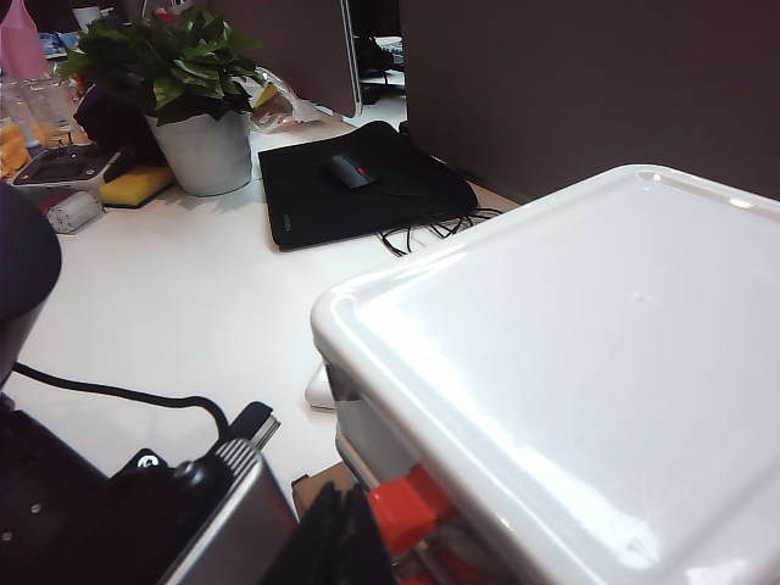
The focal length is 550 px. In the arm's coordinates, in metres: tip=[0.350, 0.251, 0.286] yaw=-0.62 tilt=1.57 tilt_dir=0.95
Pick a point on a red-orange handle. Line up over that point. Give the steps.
Red-orange handle: at (408, 512)
Spot straight below the gripper: (353, 563)
Error right in the picture ≈ 0.010 m
Error up in the picture ≈ 0.026 m
Picture right, in the arm's axes = (cos(yaw), sin(yaw)) = (cos(-0.62), sin(-0.62)) = (0.814, -0.581)
Picture up, in the arm's axes = (-sin(yaw), cos(yaw)) = (0.581, 0.814)
Move = error right × picture right + error up × picture up = 0.010 × (0.814, -0.581) + 0.026 × (0.581, 0.814) = (0.023, 0.015) m
New position = tip + move = (0.350, 0.251) + (0.023, 0.015) = (0.373, 0.266) m
Distance to move = √(0.023² + 0.015²) = 0.027 m
Lined up to begin with (within 0.02 m)? 0.027 ≥ 0.02, so no
